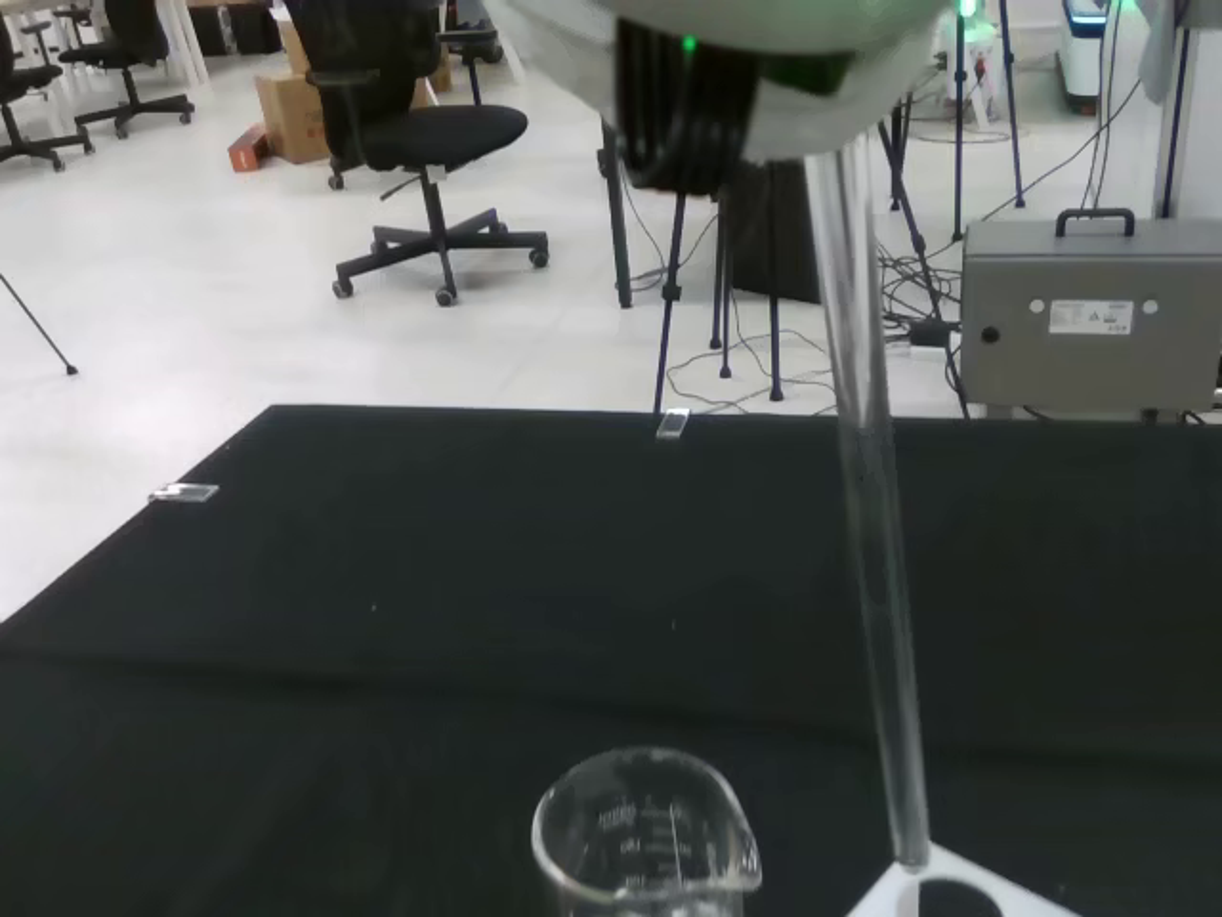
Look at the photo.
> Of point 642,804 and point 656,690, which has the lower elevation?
point 656,690
